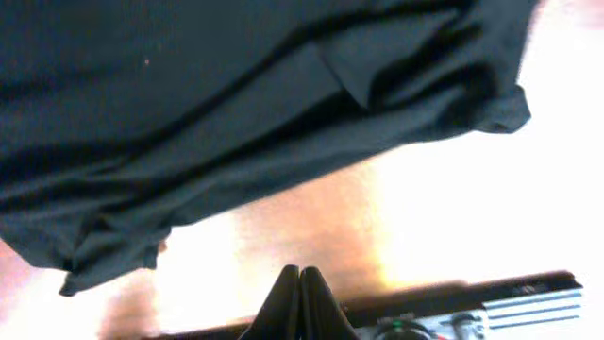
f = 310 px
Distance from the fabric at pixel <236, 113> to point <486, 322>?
35.1 cm
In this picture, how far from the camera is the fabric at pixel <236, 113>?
26.0 cm
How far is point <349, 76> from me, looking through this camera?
23.8 cm
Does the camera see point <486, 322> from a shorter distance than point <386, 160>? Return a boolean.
false
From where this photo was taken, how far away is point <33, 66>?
25.8 cm
